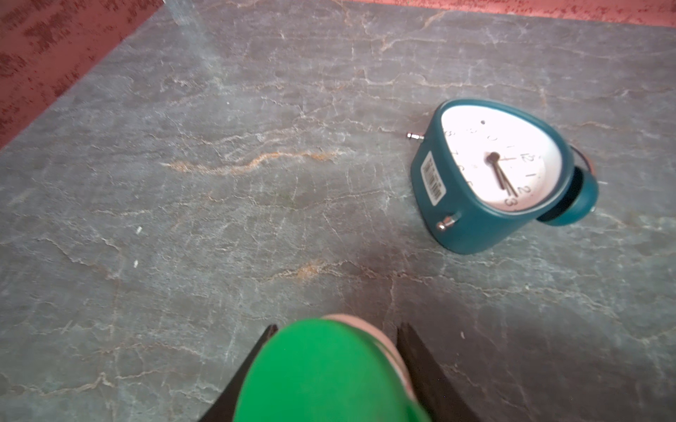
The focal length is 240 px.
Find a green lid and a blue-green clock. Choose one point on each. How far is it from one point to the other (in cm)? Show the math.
Green lid: pixel (315, 347), depth: about 5.8 cm
Blue-green clock: pixel (496, 174), depth: about 14.4 cm
Gap in the image plane: about 11.4 cm
Depth gap = 14.4 - 5.8 = 8.6 cm
Total distance = sqrt(gap in the image plane^2 + depth gap^2) = sqrt(11.4^2 + 8.6^2) = 14.3 cm
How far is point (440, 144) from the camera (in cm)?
14.5
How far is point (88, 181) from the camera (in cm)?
23.7
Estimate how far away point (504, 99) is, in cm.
22.9
